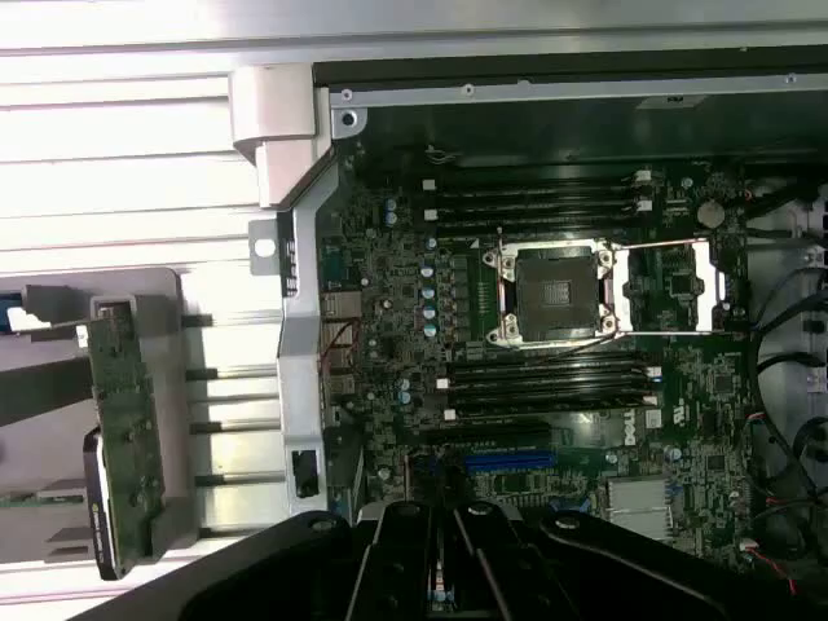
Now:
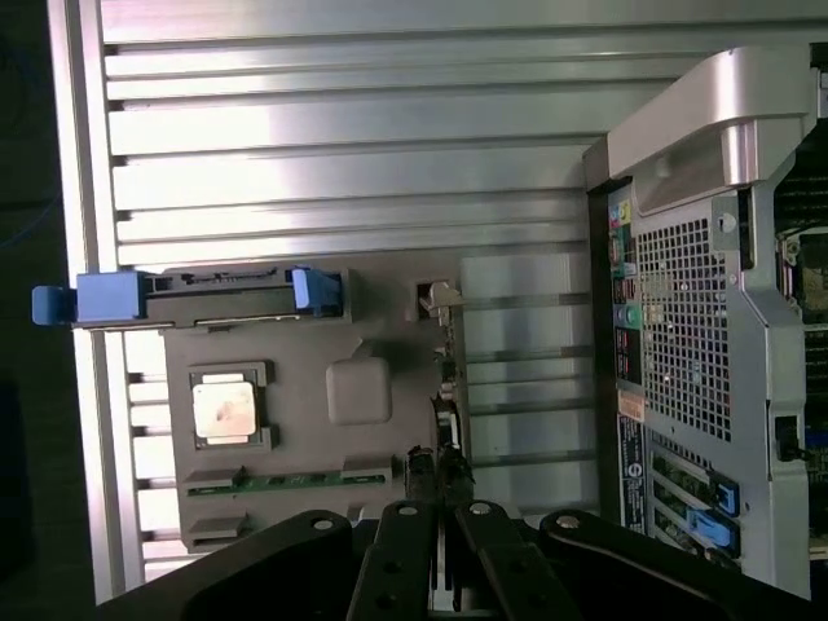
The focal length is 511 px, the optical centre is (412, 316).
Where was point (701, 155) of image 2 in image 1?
hidden
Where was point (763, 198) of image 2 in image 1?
[304, 220]
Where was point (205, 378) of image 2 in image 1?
out of view
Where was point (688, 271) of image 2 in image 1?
hidden
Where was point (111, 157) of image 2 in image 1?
out of view
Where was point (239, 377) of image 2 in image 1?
out of view
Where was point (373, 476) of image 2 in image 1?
[70, 496]
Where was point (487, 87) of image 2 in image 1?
[205, 100]
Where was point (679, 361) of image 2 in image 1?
hidden
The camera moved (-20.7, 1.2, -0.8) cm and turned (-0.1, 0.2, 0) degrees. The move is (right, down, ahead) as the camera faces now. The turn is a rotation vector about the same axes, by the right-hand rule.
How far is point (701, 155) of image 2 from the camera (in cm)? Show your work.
Match in image 1: hidden, so can't triangulate
Depth by eye ≈ 25.9 cm
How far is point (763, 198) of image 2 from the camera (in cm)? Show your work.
Match in image 1: (304, 220)
Lens distortion: small
With the camera's turn undone = (304, 220) rotated by (0.1, -0.2, 0) degrees = (302, 219)
Shift in x = 302 - 763 = -461 px
Pixels from centre = 302 - 412 = -110 px
Depth = (focal length * move right - pixels from centre * move ahead) / shift = (511 * (-20.7) - (-110) * (-0.8)) / (-461) = (-10577.7 - 88) / (-461) = -10665.7 / (-461) = 23.1 cm
